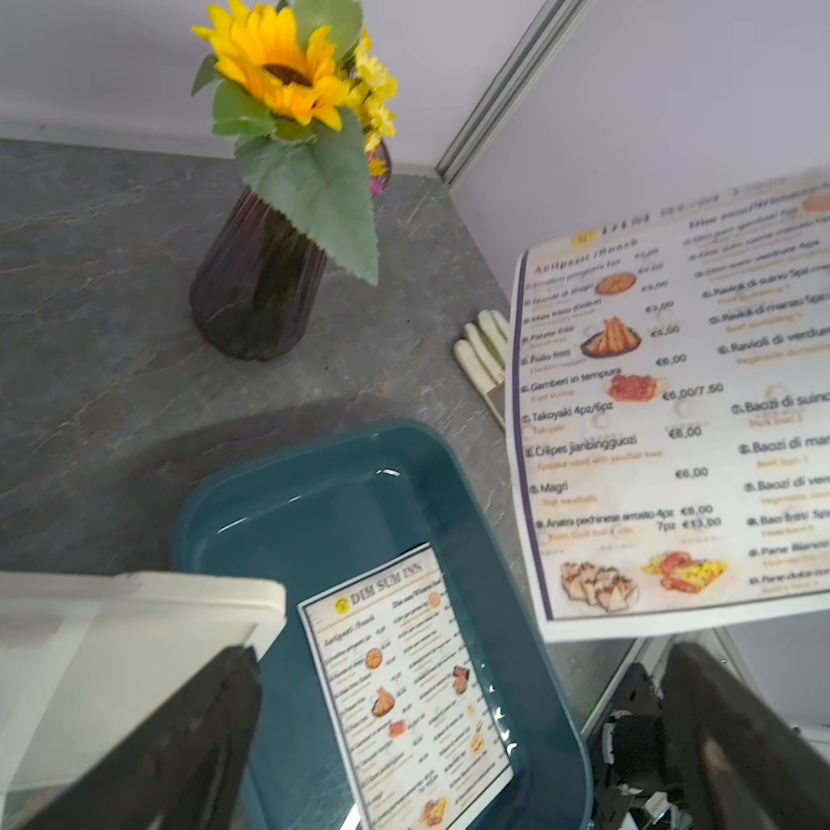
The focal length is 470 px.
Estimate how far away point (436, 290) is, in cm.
66.1
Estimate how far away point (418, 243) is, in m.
0.683
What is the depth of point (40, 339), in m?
0.353
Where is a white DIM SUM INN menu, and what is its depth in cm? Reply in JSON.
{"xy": [716, 402], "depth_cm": 14.3}
